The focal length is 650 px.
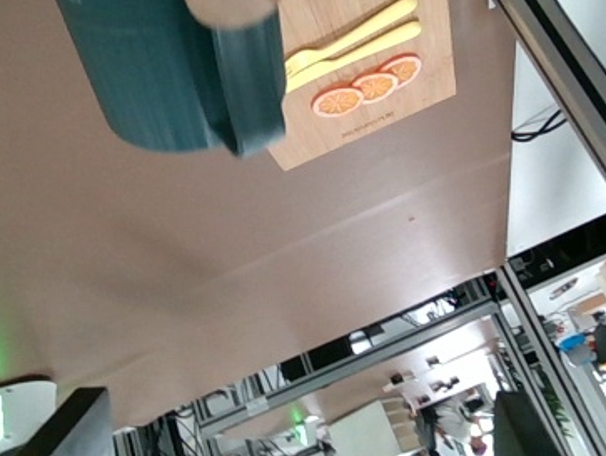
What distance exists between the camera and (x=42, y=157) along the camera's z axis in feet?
2.164

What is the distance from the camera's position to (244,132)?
217 millimetres

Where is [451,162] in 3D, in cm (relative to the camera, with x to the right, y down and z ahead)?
(24.0, -10.5, 102.7)

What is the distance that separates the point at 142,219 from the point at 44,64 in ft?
1.066

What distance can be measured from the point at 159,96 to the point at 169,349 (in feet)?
3.950

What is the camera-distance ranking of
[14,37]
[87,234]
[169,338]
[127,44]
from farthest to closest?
[169,338] → [87,234] → [14,37] → [127,44]

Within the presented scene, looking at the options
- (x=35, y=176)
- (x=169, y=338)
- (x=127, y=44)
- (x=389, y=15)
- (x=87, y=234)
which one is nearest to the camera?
(x=127, y=44)

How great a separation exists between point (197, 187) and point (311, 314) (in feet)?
2.515

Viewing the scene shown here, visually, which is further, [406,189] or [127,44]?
[406,189]

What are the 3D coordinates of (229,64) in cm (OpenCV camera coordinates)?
(-2.2, -4.9, 19.2)

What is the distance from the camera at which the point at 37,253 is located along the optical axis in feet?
2.711

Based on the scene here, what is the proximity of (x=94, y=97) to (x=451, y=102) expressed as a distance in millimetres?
464

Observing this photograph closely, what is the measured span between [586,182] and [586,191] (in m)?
0.060

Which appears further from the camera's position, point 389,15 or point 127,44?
point 389,15

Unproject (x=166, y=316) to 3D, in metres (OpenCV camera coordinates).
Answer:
(-0.244, 0.157, 1.193)

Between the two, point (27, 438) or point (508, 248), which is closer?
point (27, 438)

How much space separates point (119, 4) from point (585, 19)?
2.456 ft

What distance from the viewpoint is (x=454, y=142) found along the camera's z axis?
3.165 ft

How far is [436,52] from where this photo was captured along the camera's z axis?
70.3 cm

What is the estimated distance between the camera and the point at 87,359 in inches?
48.88

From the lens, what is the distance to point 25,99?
57.6 cm

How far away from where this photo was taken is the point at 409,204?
112.7 cm

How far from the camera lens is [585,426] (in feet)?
5.195
